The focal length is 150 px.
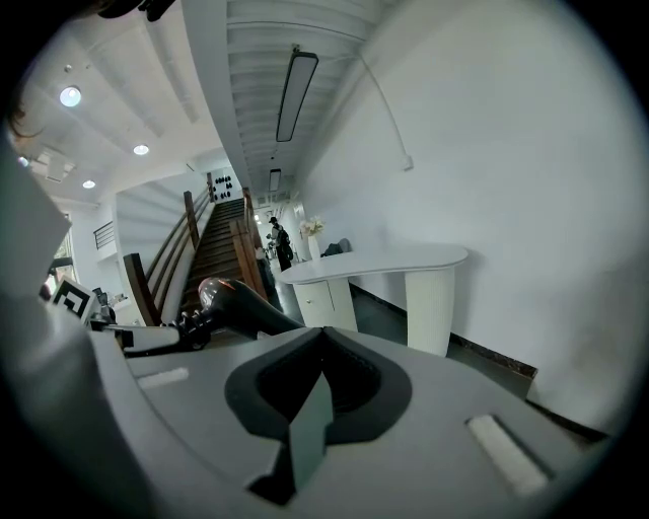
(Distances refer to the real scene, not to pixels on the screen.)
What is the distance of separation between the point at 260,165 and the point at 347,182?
6.235ft

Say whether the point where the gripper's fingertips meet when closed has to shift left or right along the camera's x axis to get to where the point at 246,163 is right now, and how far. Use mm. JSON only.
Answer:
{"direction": "left", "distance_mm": 1347}

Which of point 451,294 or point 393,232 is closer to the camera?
point 451,294

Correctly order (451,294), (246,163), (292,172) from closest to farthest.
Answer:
(451,294) → (246,163) → (292,172)

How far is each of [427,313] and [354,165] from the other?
1.416 metres

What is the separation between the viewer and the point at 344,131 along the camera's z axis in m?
1.315

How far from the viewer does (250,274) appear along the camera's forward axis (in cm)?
139.5

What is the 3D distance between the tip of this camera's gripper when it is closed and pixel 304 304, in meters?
0.871

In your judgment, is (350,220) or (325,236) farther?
(325,236)

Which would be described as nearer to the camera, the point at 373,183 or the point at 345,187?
the point at 373,183

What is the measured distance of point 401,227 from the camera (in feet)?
3.650

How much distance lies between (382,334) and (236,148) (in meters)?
2.756

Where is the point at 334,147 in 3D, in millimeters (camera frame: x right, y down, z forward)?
(101, -1287, 1581)

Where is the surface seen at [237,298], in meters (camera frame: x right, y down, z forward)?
(-0.140, 0.067, 0.221)

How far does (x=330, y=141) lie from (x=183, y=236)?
281.3cm

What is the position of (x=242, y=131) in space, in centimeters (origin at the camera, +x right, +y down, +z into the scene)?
(-104.4, -158.6, 147.3)

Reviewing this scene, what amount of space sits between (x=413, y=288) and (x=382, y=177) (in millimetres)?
880

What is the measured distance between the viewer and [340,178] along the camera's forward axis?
1.689m

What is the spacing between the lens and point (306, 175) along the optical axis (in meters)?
2.617

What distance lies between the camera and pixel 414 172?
2.815 feet

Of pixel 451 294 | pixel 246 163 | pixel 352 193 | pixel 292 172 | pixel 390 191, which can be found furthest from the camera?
pixel 292 172

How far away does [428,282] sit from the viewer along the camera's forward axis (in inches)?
27.85

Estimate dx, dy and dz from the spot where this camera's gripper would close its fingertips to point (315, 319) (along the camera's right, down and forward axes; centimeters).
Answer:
(-5.4, 34.8, 82.1)

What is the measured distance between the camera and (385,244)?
1.325 m

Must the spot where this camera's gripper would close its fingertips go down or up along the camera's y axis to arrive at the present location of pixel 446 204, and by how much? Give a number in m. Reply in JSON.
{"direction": "up", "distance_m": 0.360}

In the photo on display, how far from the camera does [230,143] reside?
4.861ft

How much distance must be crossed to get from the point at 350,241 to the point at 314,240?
82.9 centimetres
